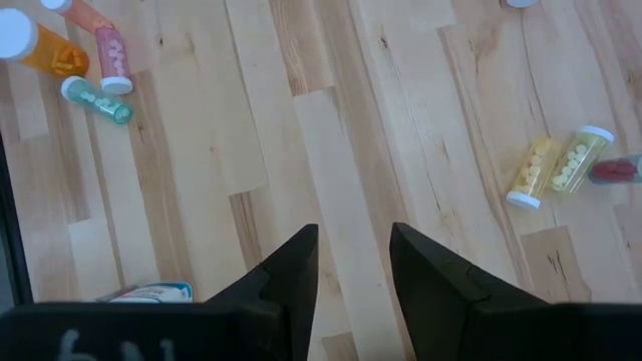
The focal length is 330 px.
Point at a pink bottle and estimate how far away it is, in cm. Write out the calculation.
Position in the image: (116, 84)
Edges: (105, 27), (118, 94)
Apparent span = √((118 - 105)² + (94 - 27)²) = 68 px
Real span ≈ 7.2 cm
Distance = focal length · real span / apparent span = 330 · 7.2 / 68 = 34.9 cm
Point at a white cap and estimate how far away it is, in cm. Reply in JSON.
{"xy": [518, 199], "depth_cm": 28.5}
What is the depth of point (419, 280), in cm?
7.9
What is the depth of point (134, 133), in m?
0.34
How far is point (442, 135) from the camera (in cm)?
31.3
